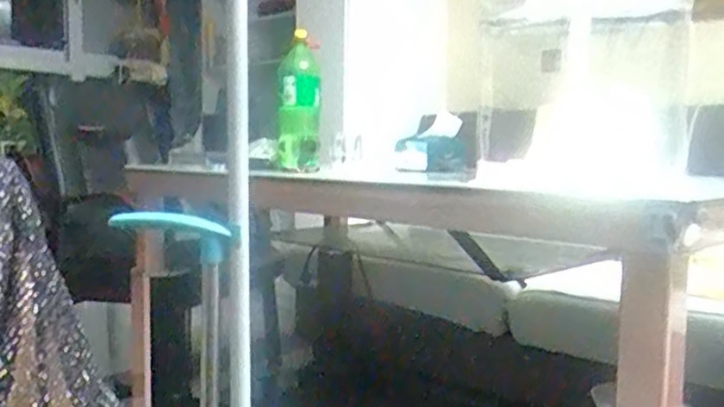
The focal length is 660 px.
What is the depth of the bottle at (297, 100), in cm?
162.2
